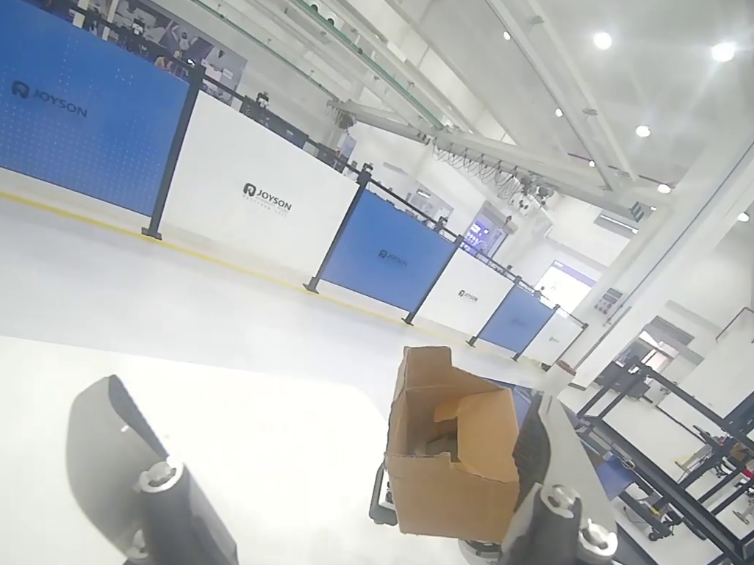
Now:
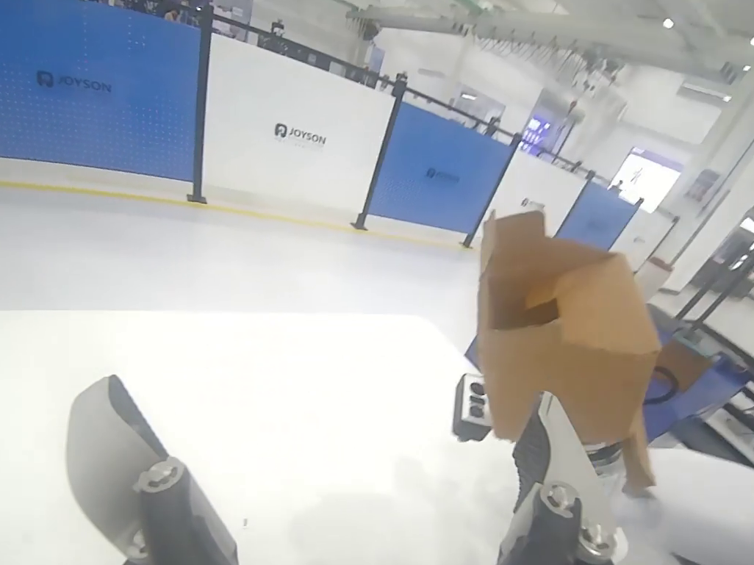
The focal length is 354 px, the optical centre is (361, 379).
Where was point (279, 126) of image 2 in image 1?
[248, 186]
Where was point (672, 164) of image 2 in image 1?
[585, 280]
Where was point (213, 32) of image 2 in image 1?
[200, 89]
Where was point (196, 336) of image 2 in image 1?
[127, 382]
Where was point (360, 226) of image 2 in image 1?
[312, 289]
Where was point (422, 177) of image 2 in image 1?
[374, 256]
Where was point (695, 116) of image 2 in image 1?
[608, 242]
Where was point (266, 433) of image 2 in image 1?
hidden
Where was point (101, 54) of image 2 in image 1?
[84, 81]
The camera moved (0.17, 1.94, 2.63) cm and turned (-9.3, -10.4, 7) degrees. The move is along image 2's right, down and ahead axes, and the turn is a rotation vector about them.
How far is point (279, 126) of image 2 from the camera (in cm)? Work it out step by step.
In image 1: (248, 186)
Lens distortion: too large to triangulate
Depth ≈ 257.6 cm
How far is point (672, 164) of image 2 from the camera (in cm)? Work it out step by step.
In image 1: (585, 280)
Lens distortion: too large to triangulate
Depth ≈ 471.8 cm
